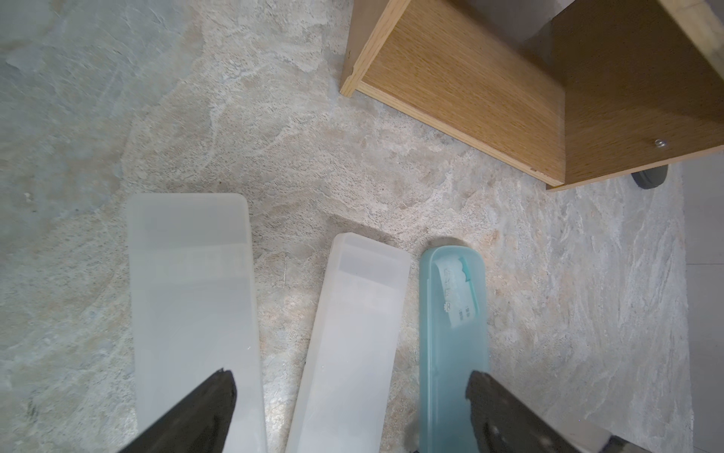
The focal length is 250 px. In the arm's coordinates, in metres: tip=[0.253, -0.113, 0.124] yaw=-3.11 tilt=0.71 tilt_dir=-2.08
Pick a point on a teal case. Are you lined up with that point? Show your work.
Teal case: pixel (453, 301)
Where the gripper would land if lowered straight down: (292, 322)
Error right in the image ~ 0.144 m
Error up in the image ~ 0.011 m
Image right, in the arm's axes = (cos(yaw), sin(yaw)) = (cos(-3.11), sin(-3.11)) = (-1.000, -0.032)
Image up, in the arm's axes = (-sin(yaw), cos(yaw)) = (0.032, -1.000)
Move = error right * image right + error up * image up = 0.144 * (-1.000, -0.032) + 0.011 * (0.032, -1.000) = (-0.144, -0.016) m
Target = tip + move = (0.253, -0.113) + (-0.144, -0.016) = (0.109, -0.129) m
Length of the move = sqrt((-0.144)**2 + (-0.016)**2) = 0.145 m
Lined up (within 0.02 m)? 0.145 >= 0.02, so no
